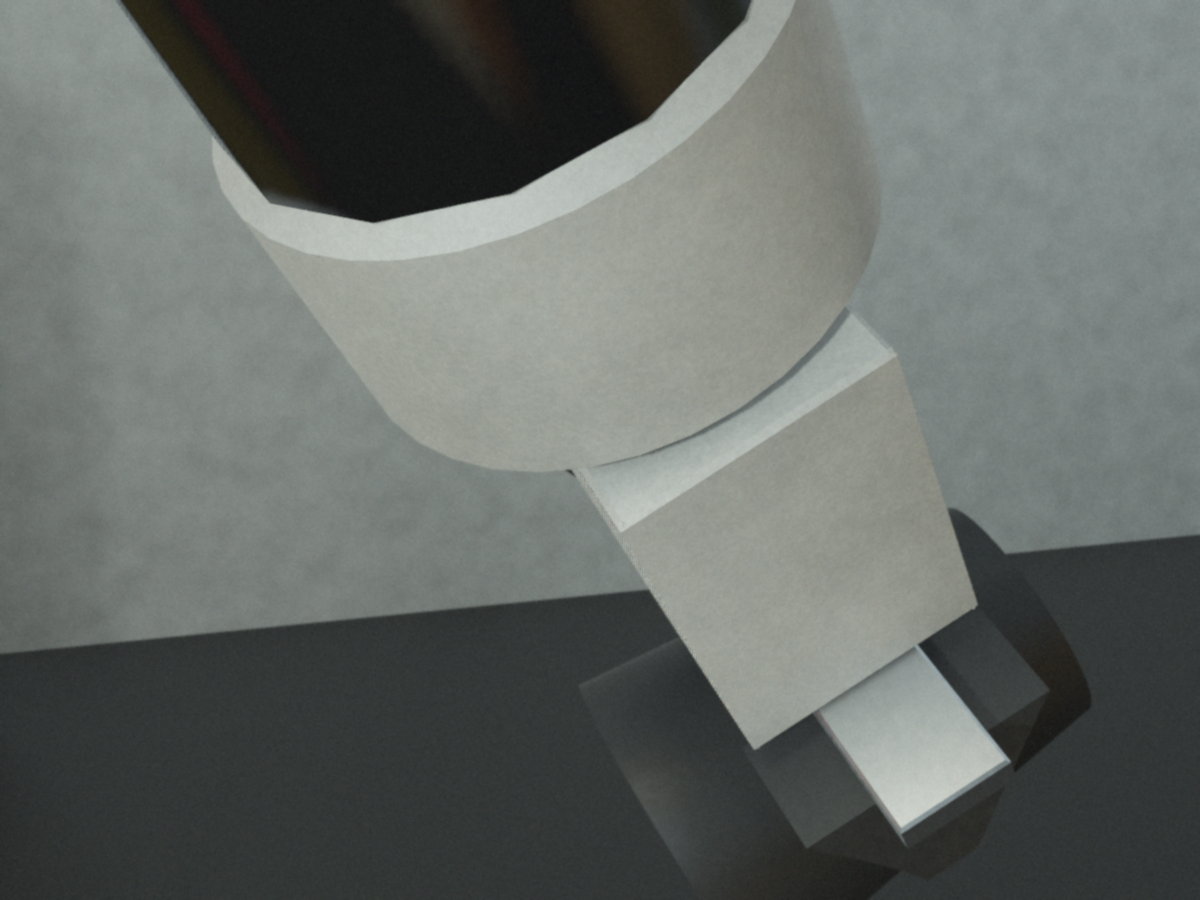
What depth does the camera see the surface at 1180,365 at?
Approx. 318.7 cm
What is the depth value of the surface at 754,494?
Approx. 18.1 cm
What's the z-distance of the surface at 912,526 from the camera?
Approx. 19.9 cm
how far is it the surface at 1180,365 to the surface at 912,526
Approx. 321.1 cm
Out of the surface at 997,1 and the surface at 885,795, which one is the farther away?
The surface at 997,1
